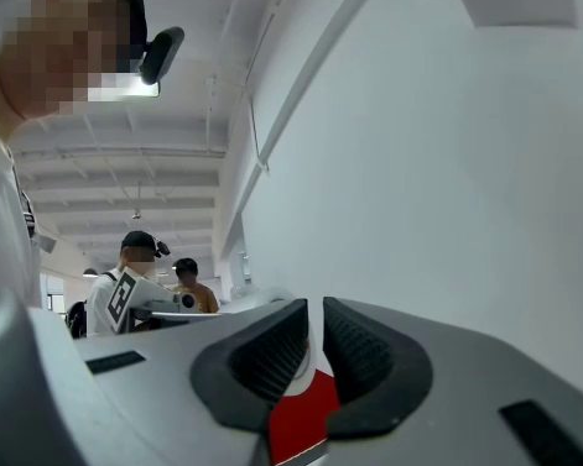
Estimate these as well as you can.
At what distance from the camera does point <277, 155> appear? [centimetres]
About 114 cm.
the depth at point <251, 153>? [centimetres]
Estimated at 145 cm.
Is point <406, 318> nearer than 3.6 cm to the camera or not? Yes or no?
No.
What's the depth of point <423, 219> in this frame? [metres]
Approximately 0.40 m.
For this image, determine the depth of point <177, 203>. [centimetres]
Maybe 371 cm.
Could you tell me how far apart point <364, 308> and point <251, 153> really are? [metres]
Estimated: 1.57 m.
